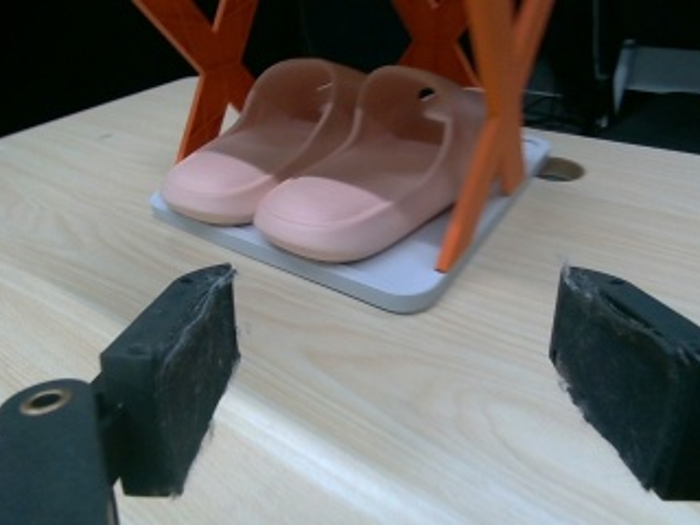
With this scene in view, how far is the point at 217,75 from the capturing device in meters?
0.379

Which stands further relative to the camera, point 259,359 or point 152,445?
point 259,359

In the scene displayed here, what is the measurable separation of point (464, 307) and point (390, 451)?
9.9 centimetres

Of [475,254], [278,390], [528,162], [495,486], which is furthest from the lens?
[528,162]

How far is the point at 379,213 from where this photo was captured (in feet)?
0.899

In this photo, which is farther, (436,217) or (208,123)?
(208,123)

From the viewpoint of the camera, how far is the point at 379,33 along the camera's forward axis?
1590 millimetres

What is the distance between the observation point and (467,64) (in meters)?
0.426

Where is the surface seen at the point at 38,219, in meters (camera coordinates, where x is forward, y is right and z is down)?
(0.374, -0.246, -0.034)

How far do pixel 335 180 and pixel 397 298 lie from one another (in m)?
0.089

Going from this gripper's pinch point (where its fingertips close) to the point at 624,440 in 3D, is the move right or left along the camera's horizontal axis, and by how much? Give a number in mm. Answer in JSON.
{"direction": "right", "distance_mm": 36}

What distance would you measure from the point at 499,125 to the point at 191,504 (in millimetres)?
238

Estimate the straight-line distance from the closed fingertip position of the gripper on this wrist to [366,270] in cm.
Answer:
16.4

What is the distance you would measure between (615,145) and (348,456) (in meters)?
0.386

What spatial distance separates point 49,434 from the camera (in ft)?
0.185

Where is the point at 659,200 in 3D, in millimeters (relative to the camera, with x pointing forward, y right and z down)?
(349, 229, -46)

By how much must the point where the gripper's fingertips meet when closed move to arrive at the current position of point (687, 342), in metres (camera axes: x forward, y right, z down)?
(-0.045, 0.039, 0.005)

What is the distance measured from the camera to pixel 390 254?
287mm

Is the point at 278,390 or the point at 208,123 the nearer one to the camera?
the point at 278,390

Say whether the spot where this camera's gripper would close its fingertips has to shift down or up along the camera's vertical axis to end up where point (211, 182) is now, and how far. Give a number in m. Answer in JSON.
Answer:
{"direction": "up", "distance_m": 0.060}

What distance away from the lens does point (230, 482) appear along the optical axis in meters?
0.188

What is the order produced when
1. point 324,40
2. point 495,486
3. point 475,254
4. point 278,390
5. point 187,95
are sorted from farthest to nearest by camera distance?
point 324,40 → point 187,95 → point 475,254 → point 278,390 → point 495,486

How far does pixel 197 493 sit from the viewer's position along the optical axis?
0.610 ft

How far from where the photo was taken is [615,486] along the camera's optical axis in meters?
0.179

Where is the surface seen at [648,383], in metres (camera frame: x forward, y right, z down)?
(0.071, 0.045, 0.018)

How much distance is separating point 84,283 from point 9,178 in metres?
0.224

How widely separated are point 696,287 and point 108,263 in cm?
36.3
